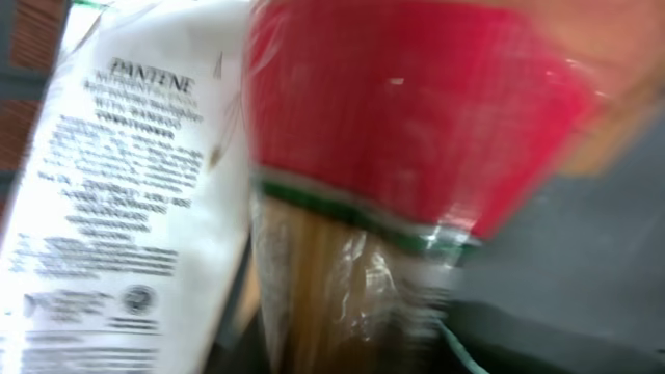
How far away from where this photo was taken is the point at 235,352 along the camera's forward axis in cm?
6.2
